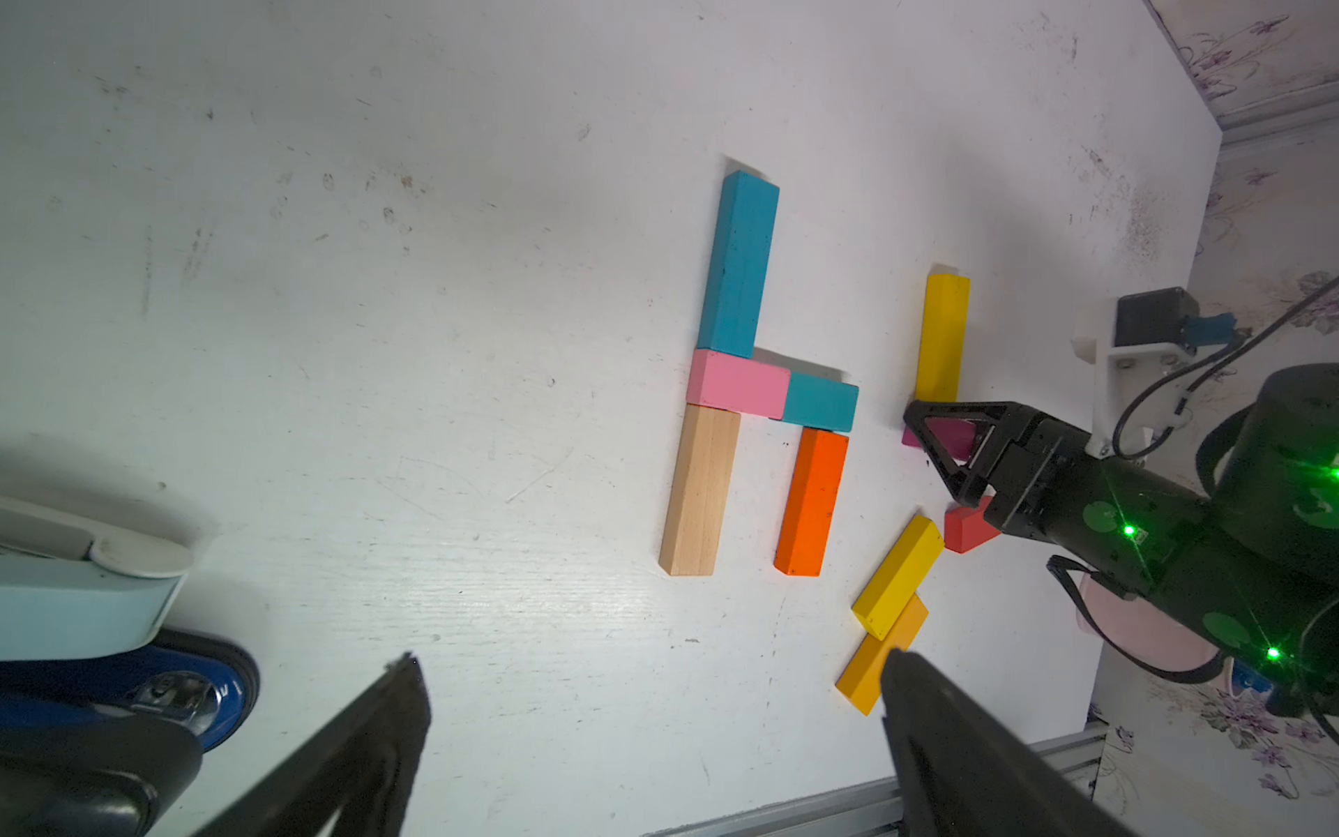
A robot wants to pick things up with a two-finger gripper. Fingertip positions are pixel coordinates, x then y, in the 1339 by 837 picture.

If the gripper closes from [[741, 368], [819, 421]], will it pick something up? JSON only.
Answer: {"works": false, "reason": "too_narrow"}

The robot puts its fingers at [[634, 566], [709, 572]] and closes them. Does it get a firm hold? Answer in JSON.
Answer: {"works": false, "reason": "off_balance"}

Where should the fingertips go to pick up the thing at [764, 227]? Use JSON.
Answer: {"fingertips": [[780, 341], [780, 448]]}

